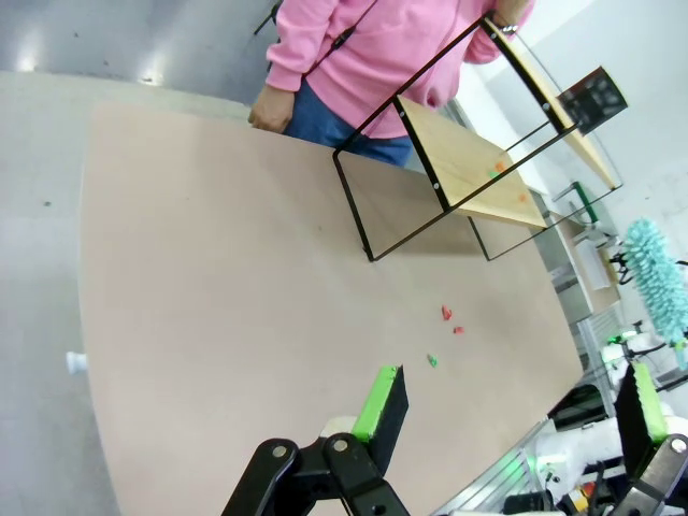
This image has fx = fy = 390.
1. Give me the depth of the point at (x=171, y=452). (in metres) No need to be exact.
roughly 0.32 meters
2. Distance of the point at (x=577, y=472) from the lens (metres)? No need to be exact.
roughly 0.80 meters
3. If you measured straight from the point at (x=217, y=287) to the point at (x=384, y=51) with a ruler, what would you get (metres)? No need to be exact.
roughly 0.51 meters
